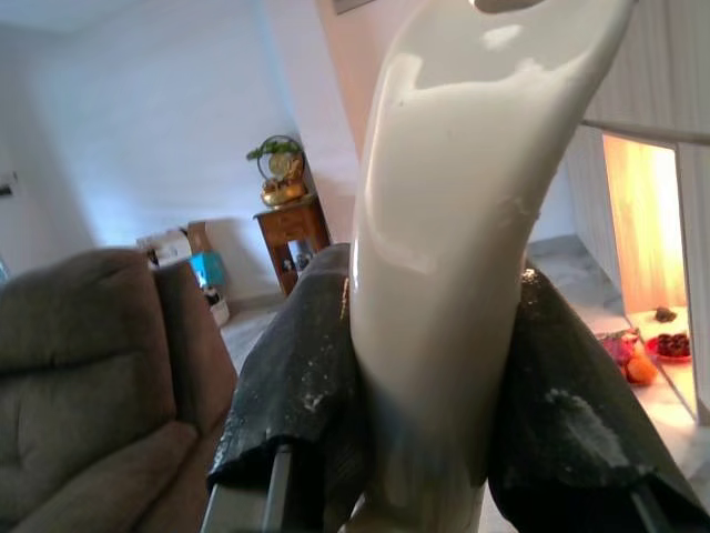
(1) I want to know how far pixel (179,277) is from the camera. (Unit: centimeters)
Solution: ~103.9 cm
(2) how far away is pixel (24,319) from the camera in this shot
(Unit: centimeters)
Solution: ~91.8 cm
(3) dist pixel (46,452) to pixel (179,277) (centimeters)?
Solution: ~43.6 cm
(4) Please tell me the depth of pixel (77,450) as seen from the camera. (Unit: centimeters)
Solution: ~89.9 cm
